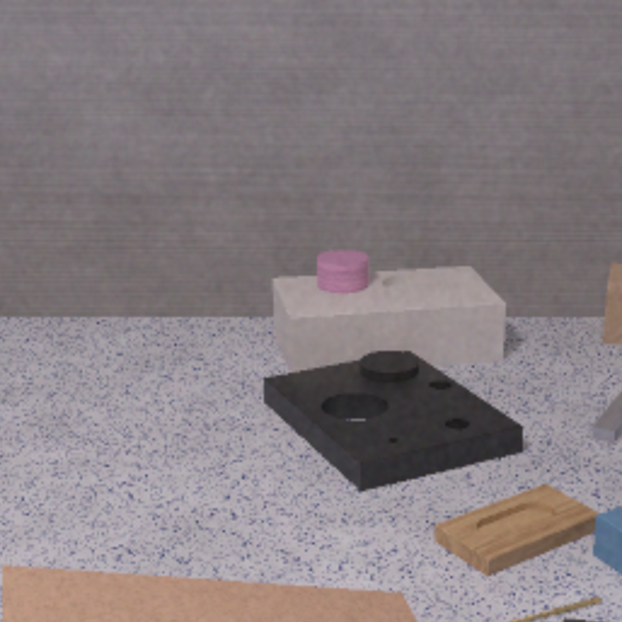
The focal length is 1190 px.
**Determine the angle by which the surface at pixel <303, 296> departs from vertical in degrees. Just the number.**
89

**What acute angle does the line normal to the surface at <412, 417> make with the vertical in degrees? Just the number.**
0

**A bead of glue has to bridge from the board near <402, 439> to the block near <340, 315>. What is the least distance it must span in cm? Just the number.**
0.9

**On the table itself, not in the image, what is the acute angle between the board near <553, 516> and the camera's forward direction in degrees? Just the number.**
58

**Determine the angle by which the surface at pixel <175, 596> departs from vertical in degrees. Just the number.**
76

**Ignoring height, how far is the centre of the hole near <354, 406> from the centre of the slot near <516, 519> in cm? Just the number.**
14.3

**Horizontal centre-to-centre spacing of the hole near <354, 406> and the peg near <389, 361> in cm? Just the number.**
5.7

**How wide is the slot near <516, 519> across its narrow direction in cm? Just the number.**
2.0

